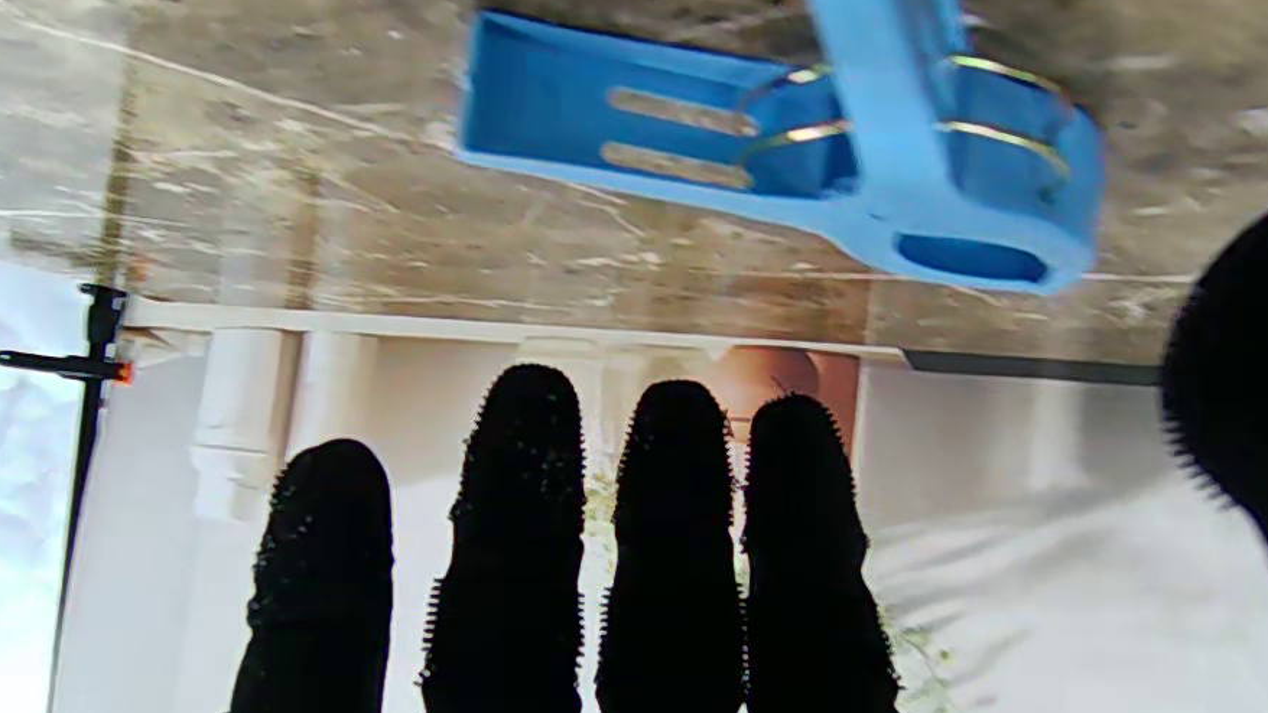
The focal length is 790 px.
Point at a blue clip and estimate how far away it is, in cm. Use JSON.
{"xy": [910, 150], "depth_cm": 13.3}
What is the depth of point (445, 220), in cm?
29.6
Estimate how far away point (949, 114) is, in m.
0.133
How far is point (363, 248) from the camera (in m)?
0.360
